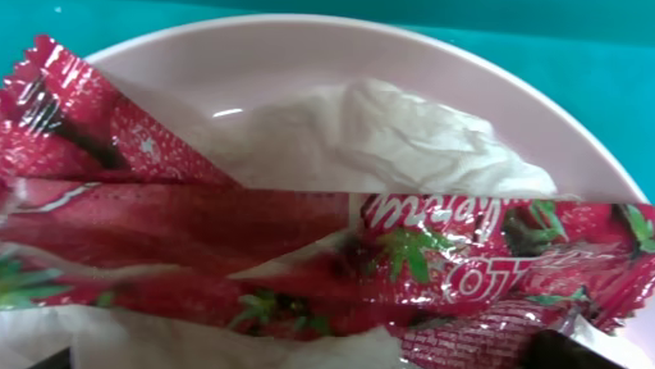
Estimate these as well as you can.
Could you work out the distance between point (214, 99) and the white tissue at (361, 135)?
(a) 1.4 inches (b) 0.9 inches
Answer: a
At what distance from the camera does point (513, 114) appear?
(a) 19.0 inches (b) 3.8 inches (c) 11.1 inches (d) 6.5 inches
Answer: b
What's the camera depth reading for the red foil wrapper at (308, 236)?
(a) 1.8 inches (b) 3.2 inches (c) 5.6 inches (d) 9.9 inches
Answer: b
the depth at the white tissue at (361, 135)?
(a) 2.0 inches (b) 1.0 inches (c) 3.8 inches
Answer: c
Can you tell if point (532, 77) is more than 7.2 inches away from the camera?
(a) No (b) Yes
Answer: a
Where along the depth axis is point (152, 327), counting from the camera?
(a) 6.0 inches (b) 0.9 inches (c) 1.7 inches (d) 3.2 inches
Answer: d
What's the depth to point (328, 291)?
(a) 12.3 inches (b) 3.1 inches (c) 24.4 inches (d) 6.1 inches
Answer: b
Point (328, 291) and the red foil wrapper at (308, 236): distance?
(a) 0.4 inches (b) 0.9 inches (c) 1.8 inches (d) 3.5 inches
Answer: a
